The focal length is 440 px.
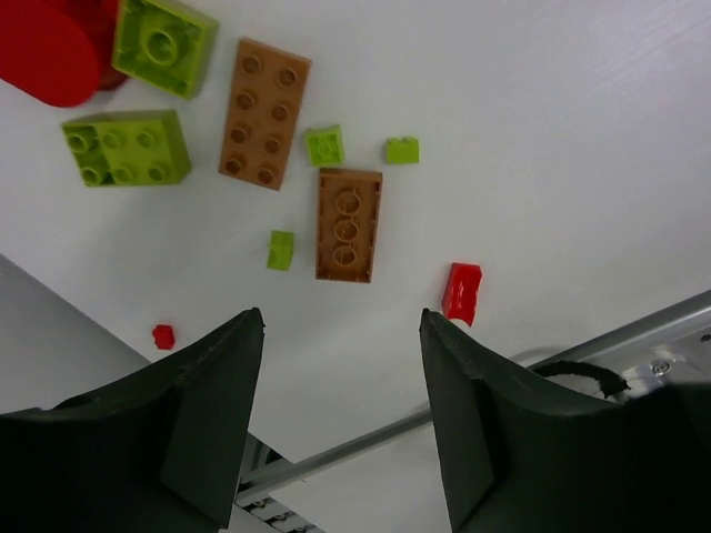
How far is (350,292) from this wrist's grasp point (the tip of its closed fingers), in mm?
118

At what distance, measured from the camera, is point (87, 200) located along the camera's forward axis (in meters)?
0.24

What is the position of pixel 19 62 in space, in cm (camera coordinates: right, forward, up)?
(-13.3, 16.9, 8.0)

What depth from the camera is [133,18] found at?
169 mm

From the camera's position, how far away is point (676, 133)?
0.672 feet

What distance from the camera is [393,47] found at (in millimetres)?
190

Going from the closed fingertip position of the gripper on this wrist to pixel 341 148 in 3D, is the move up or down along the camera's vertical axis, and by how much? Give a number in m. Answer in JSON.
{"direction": "up", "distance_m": 0.075}

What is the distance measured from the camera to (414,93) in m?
0.20

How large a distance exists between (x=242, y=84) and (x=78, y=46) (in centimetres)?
6.2

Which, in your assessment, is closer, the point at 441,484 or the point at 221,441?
the point at 221,441

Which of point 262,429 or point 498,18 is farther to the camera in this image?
point 262,429

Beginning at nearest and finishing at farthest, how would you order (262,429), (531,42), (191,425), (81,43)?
(191,425) < (81,43) < (531,42) < (262,429)

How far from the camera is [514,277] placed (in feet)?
0.84

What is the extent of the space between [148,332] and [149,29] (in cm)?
19.3

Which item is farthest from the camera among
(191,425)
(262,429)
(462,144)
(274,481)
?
(274,481)

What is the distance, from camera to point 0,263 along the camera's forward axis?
11.14 inches

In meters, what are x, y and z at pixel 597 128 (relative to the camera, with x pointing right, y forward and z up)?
(0.113, 0.205, 0.066)

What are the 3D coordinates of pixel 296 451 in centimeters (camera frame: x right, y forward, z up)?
(-5.4, 36.5, -15.5)

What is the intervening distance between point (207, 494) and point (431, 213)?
0.577 ft

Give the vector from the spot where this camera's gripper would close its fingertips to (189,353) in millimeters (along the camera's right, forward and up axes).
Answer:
(-34, -46, -2)

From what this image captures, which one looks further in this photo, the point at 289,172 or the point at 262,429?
the point at 262,429

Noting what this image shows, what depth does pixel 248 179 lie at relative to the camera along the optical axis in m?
0.22

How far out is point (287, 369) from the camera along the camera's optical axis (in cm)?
30.8

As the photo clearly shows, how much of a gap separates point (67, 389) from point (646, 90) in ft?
1.35

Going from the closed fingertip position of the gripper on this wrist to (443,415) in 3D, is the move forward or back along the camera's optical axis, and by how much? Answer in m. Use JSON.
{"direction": "back", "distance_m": 0.040}

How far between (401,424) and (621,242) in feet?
0.66

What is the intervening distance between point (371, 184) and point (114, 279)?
0.566ft
